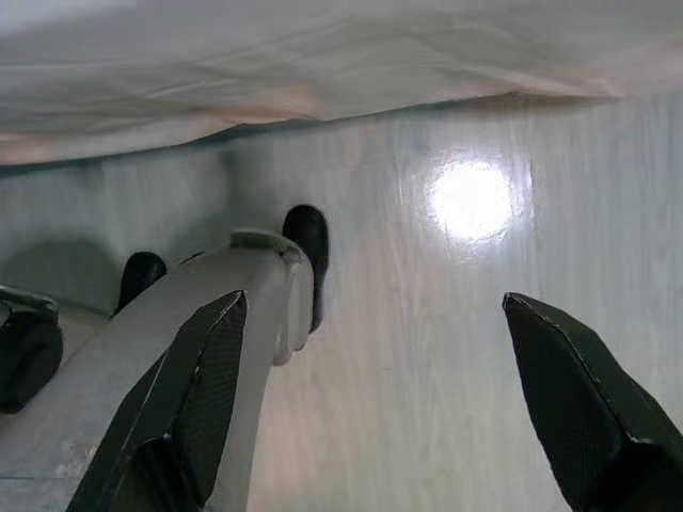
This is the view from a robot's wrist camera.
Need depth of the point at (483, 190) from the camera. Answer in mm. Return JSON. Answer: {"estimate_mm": 620}
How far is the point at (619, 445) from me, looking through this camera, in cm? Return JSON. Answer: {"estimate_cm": 6.7}
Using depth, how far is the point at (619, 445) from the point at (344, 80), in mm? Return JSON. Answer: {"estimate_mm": 298}
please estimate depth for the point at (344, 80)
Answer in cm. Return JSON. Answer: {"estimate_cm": 31.8}
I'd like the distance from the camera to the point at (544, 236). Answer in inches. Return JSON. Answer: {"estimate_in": 24.6}
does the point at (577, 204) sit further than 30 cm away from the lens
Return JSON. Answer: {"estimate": true}
